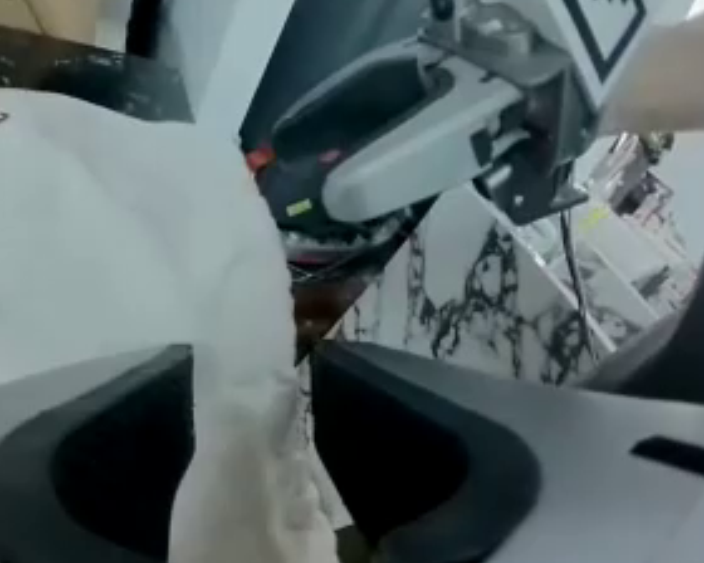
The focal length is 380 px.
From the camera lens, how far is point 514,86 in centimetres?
14.3

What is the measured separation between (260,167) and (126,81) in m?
0.603

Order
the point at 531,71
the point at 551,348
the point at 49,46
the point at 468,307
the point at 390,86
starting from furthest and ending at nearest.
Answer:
1. the point at 468,307
2. the point at 551,348
3. the point at 49,46
4. the point at 390,86
5. the point at 531,71

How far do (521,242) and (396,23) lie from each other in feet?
1.629

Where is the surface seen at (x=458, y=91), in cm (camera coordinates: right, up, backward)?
(5.0, 7.9, -15.3)

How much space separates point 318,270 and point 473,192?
1.589 ft

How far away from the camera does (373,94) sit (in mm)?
203

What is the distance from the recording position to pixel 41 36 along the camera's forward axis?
241mm

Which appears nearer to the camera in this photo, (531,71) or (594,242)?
(531,71)

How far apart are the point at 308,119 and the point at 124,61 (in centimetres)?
25.9

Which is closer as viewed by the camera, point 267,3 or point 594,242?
point 267,3

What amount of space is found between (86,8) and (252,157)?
1.806ft

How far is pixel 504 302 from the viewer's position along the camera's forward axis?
2.209 ft

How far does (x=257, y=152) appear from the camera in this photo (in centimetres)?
85.5

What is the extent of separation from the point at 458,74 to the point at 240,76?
565mm

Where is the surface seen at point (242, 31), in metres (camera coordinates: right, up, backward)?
(-0.170, 0.416, -0.520)

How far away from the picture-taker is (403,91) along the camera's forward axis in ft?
0.663

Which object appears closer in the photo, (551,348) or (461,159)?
(461,159)

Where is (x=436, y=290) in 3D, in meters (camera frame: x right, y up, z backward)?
(0.166, -0.020, -0.786)

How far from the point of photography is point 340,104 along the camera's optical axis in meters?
0.203

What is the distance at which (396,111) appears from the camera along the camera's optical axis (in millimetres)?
211

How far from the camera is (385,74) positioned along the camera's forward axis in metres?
0.196

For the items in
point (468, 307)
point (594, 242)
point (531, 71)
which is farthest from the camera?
point (594, 242)
